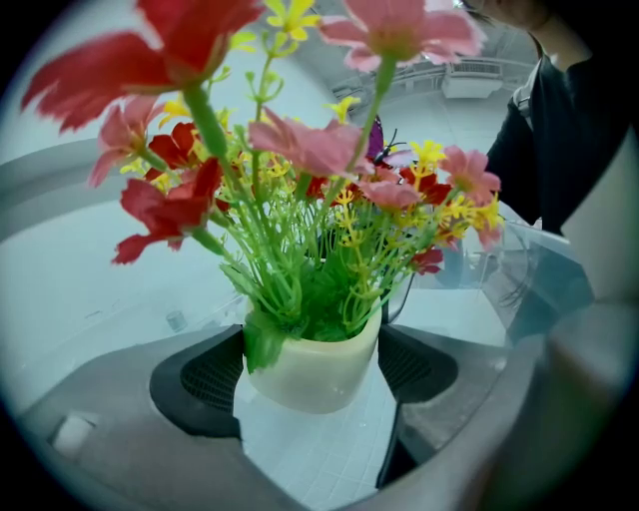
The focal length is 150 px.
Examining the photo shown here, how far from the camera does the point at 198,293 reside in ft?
1.675

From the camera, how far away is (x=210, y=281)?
1.856 feet

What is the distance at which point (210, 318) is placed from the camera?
499mm

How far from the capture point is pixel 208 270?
56.9cm

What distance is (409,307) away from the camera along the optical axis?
430mm

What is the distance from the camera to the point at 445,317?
34.3cm

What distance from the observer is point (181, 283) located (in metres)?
0.466

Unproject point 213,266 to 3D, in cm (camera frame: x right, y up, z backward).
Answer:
(-45.9, -6.6, -59.1)

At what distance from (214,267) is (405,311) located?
0.765 metres

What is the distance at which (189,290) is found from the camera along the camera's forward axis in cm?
48.5

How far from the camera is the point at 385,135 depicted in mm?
2135

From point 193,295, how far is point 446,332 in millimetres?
859

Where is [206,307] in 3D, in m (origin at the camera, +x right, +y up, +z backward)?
(-0.460, -0.232, -0.524)

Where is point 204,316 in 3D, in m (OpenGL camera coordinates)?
(-0.461, -0.265, -0.506)
